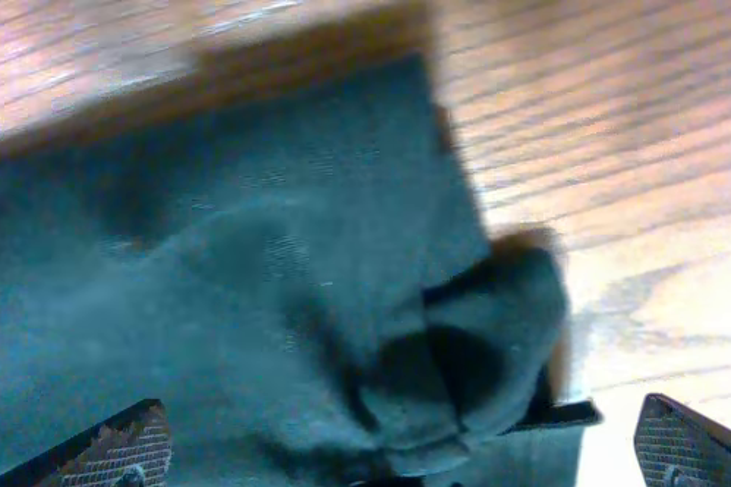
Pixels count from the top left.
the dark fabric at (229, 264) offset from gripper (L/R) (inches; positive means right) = -1.9
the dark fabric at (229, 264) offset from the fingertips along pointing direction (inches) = 1.9
